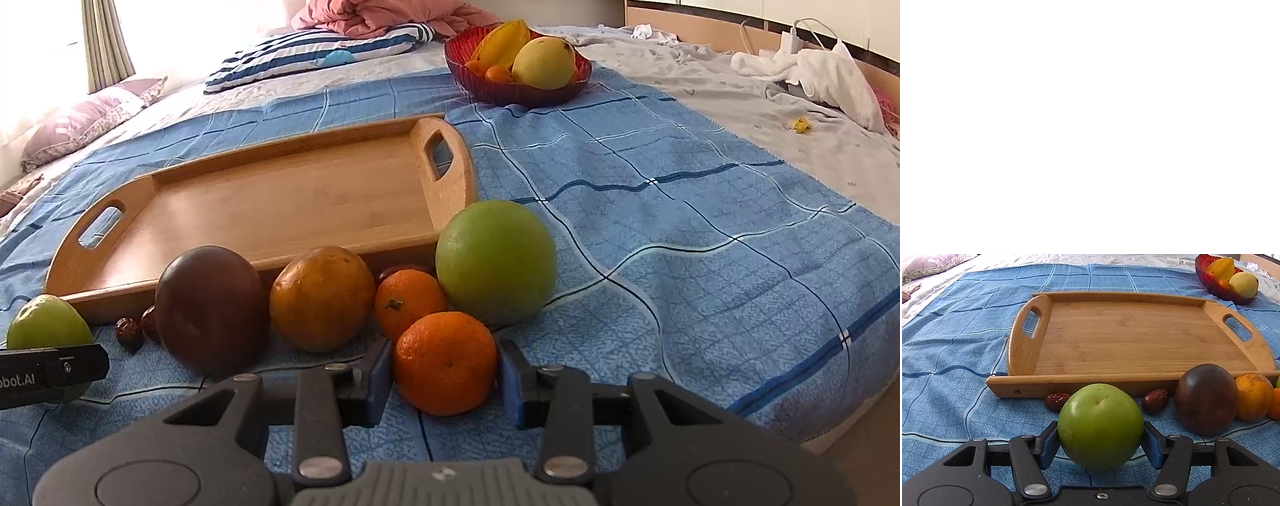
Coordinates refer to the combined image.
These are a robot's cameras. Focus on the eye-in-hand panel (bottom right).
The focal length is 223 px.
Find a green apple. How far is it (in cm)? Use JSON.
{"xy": [1100, 424], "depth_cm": 11.9}
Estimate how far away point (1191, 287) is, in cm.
54.6
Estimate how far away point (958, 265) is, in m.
1.016
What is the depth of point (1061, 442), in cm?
12.9
